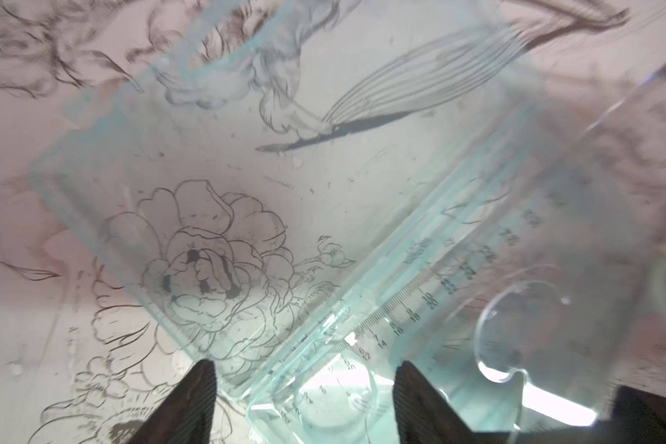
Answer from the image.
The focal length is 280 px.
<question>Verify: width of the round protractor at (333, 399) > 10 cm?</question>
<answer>No.</answer>
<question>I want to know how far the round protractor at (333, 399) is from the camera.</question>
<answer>16.4 cm, roughly.</answer>
